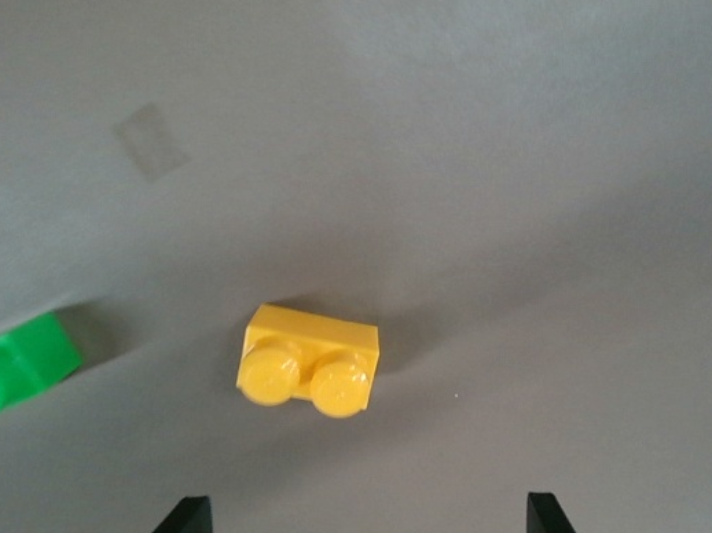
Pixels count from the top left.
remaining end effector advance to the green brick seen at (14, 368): 69 mm.
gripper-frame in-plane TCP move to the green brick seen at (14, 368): Left 161 mm / up 28 mm.
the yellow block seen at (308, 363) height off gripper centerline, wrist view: Up 26 mm.
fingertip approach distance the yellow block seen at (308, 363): 91 mm.
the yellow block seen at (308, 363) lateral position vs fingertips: Left 36 mm.
